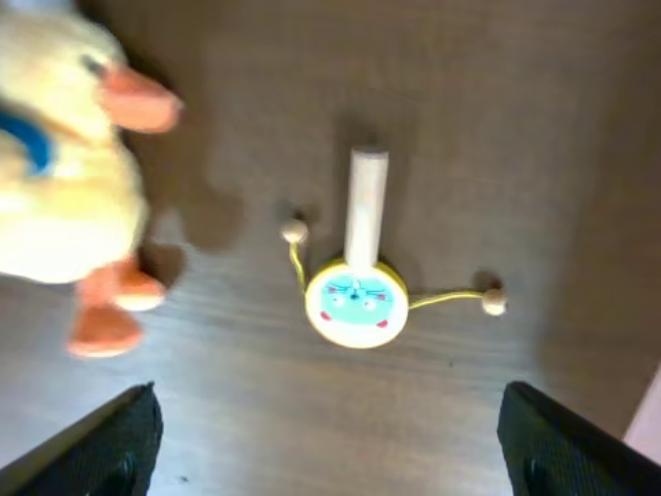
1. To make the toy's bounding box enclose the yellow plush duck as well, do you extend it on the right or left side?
left
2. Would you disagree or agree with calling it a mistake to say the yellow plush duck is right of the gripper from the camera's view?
agree
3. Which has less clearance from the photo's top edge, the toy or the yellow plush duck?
the yellow plush duck
